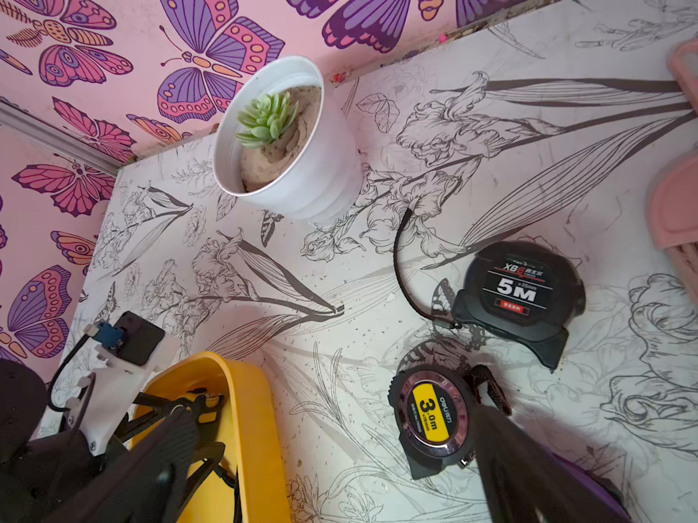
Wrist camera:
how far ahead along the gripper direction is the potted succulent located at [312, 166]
Looks like 0.181 metres.
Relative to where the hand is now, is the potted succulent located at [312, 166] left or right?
It's left for the potted succulent located at [312, 166].
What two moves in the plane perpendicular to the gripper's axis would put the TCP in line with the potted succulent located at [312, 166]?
It's 0.019 metres left and 0.042 metres up.
